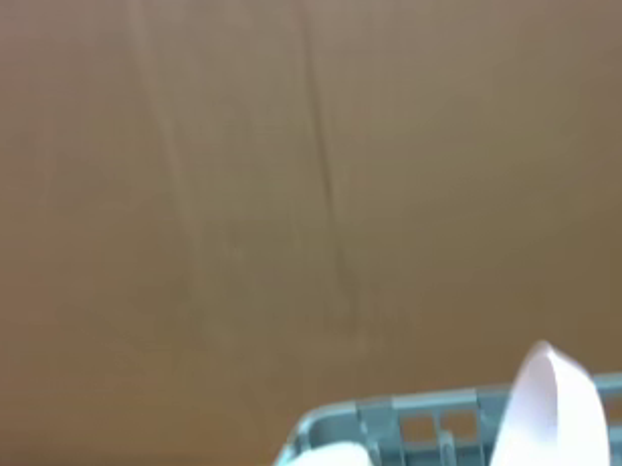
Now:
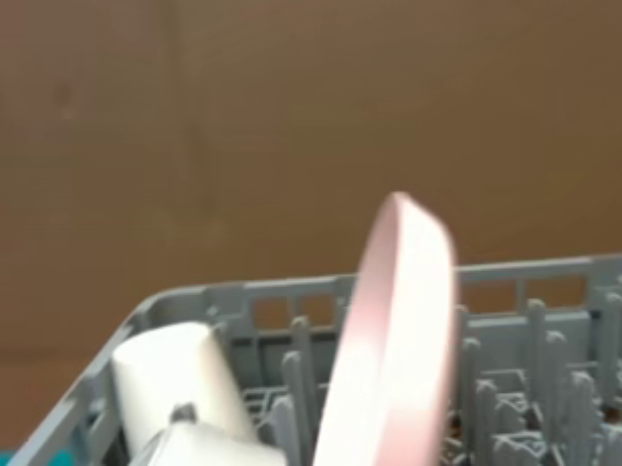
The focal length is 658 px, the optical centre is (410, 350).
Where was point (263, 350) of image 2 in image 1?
[410, 462]
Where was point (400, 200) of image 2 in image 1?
[550, 354]
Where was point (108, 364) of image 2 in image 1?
out of view
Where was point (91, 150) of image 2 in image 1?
[256, 282]
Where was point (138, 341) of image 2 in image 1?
[302, 463]
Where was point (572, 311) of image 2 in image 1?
out of view
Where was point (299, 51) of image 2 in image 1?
[436, 186]
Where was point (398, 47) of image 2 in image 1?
[527, 175]
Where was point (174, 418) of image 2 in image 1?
out of view
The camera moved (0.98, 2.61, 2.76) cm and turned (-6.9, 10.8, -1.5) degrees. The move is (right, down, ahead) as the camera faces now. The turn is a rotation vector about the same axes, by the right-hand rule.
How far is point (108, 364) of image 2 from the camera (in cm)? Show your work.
Same point in image 1: out of view, so can't triangulate
Depth ≈ 36.9 cm
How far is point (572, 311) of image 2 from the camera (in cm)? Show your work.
Same point in image 1: out of view, so can't triangulate
Depth ≈ 48.8 cm
